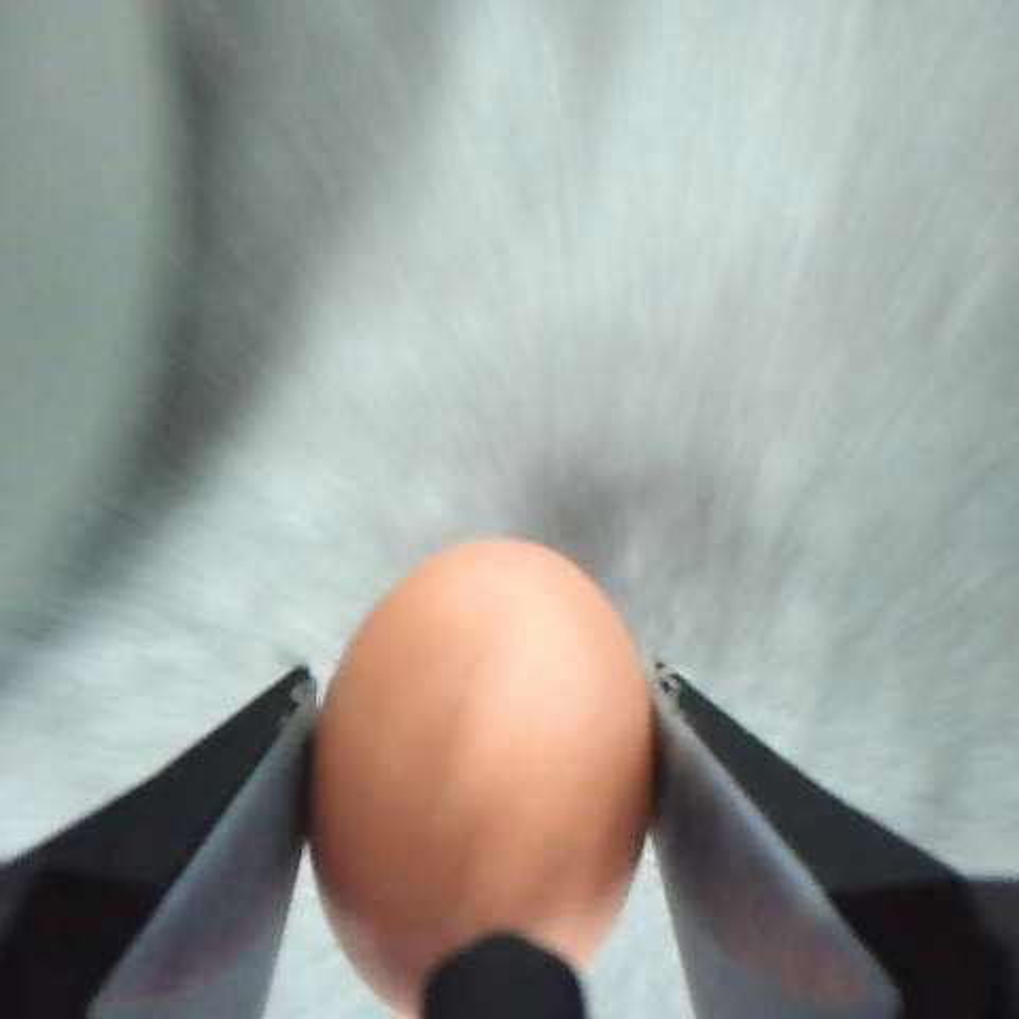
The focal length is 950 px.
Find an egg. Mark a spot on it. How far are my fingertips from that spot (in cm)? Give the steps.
Where the fingertips would meet: at (500, 736), depth ≈ 12.3 cm
Egg: at (482, 754), depth ≈ 10.0 cm
Forward = object depth − fingertip depth = 10.0 − 12.3 = -2.3 cm
Right of the fingertips ≈ -0.2 cm
Down from the fingertips ≈ -0.4 cm
Straight-line distance = √(forward² + right² + down²) = √((-2.3)² + (-0.2)² + (-0.4)²) = 2.3 cm
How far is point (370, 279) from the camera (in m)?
0.188
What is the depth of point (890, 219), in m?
0.175
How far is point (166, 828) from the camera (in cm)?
8.6
